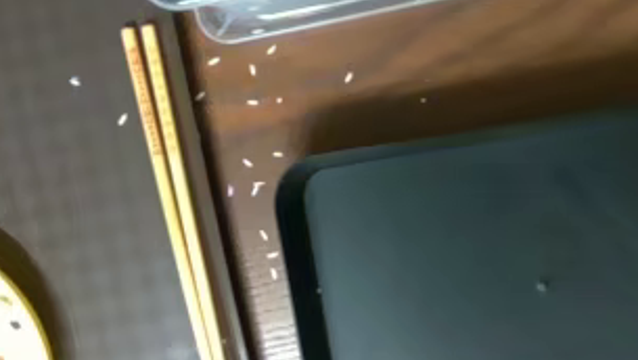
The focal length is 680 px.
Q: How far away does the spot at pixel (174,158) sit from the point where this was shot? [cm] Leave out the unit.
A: 38.5
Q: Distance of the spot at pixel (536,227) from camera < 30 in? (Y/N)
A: Y
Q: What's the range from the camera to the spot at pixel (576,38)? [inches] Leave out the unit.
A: 14.3
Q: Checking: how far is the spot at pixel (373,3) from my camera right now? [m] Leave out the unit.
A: 0.371
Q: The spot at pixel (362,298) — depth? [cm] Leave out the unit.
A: 38.4
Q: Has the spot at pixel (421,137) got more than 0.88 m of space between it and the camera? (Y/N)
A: N
